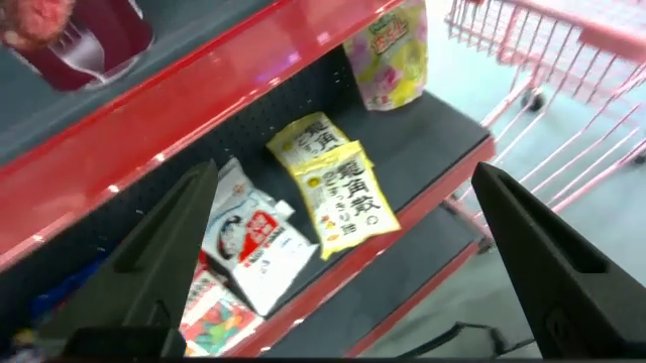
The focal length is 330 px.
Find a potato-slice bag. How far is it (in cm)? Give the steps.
Position in the image: (350, 212)
Endpoints: (309, 212), (378, 184)
Span in pixels = sqrt((378 - 309)^2 + (212 - 184)^2) = 74 px
Real span ≈ 12.6 cm
Distance = focal length * real span / span in pixels = 330 * 12.6 / 74 = 56.2 cm
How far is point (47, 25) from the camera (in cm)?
15.4
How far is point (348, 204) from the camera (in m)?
0.56
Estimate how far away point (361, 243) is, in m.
0.55
